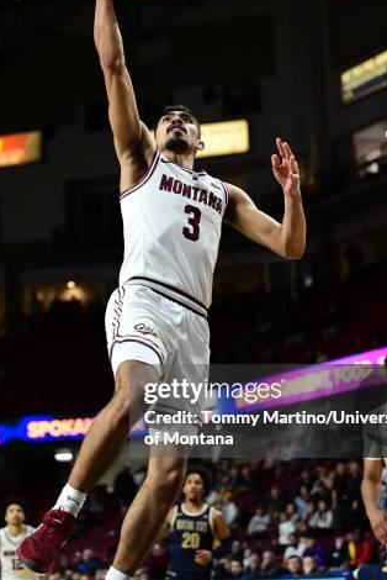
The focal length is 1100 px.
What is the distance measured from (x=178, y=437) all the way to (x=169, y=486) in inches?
10.6

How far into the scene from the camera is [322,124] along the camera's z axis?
32563 mm

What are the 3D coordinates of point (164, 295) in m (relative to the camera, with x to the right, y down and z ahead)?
(-0.14, 0.03, 5.46)

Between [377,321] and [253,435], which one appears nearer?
[253,435]

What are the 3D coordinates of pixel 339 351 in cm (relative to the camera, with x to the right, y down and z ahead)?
(323, 135, 2435)

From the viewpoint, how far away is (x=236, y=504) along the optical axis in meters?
20.5

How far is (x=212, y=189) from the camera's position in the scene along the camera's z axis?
5901mm

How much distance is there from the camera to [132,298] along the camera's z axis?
5.43 m

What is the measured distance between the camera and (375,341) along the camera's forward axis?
2318 centimetres

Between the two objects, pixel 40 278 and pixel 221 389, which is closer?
pixel 221 389

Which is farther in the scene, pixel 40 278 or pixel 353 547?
pixel 40 278

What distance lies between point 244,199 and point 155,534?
6.70 feet

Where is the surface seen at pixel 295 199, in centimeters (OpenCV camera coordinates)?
(54, -48, 581)

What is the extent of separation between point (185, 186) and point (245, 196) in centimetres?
57

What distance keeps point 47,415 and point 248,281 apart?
10199mm

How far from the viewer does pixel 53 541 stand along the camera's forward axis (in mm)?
4920

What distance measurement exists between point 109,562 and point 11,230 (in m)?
17.8

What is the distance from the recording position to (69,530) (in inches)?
196

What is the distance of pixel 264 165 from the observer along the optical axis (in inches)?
1319

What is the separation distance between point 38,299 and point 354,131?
12.1m

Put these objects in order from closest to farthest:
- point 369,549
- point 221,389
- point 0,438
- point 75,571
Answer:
point 221,389 < point 369,549 < point 75,571 < point 0,438

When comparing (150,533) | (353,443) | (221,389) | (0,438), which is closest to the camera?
(150,533)

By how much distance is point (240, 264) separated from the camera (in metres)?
34.6
